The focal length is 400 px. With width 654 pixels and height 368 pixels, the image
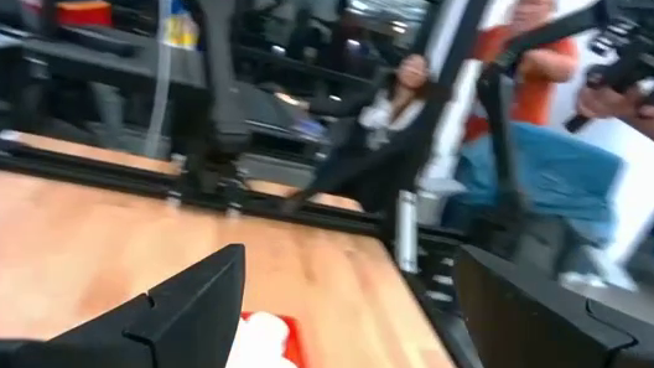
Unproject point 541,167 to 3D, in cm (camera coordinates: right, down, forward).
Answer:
(86.8, -6.4, 167.1)

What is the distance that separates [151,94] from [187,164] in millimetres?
389

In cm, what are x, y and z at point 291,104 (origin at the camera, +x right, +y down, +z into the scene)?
(-12.9, -28.4, 144.2)

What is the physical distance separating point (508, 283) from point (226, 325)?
0.198 ft

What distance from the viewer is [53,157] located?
0.695m

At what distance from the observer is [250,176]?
3.207 ft

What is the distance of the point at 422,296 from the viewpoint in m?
0.682

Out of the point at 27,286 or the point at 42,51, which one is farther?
the point at 42,51

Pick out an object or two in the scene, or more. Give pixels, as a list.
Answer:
- basket (294, 340)

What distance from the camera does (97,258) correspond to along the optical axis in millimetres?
514

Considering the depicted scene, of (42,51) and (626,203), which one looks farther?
(626,203)

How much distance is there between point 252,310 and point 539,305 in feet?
1.608

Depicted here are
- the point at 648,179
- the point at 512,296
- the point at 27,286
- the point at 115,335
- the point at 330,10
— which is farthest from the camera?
the point at 330,10

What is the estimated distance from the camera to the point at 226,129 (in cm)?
67.4

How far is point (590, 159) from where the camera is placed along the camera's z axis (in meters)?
1.603

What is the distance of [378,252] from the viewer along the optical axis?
0.789 m

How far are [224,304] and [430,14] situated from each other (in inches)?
162.84

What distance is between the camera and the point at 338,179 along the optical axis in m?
0.772
